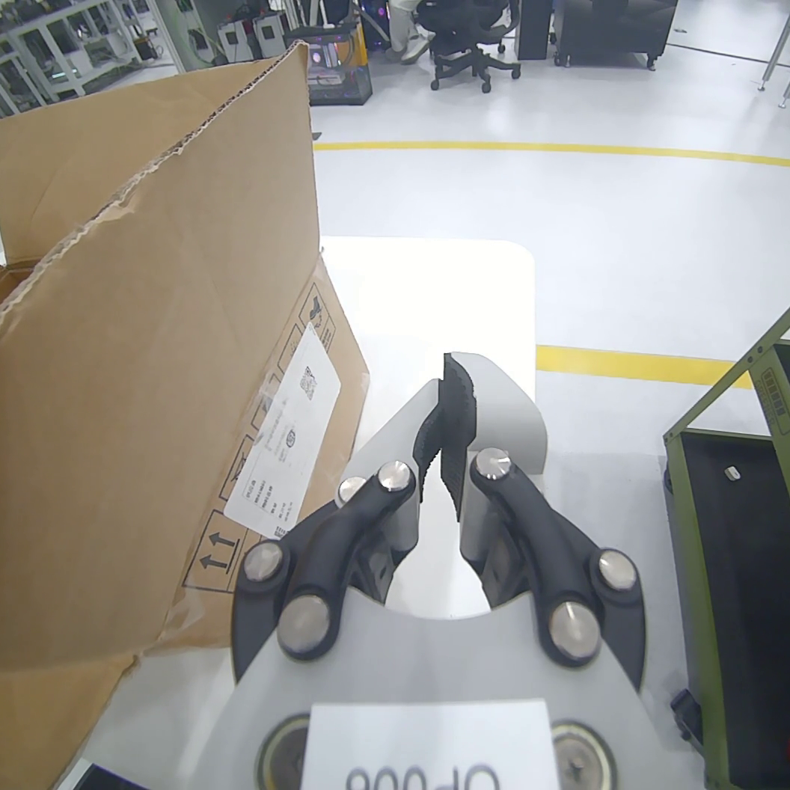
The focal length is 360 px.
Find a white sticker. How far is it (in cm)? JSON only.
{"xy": [266, 497], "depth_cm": 20.9}
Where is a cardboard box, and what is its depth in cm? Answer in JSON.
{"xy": [196, 292], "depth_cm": 12.0}
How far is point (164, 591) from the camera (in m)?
0.130
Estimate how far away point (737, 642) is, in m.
0.619
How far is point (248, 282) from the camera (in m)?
0.155
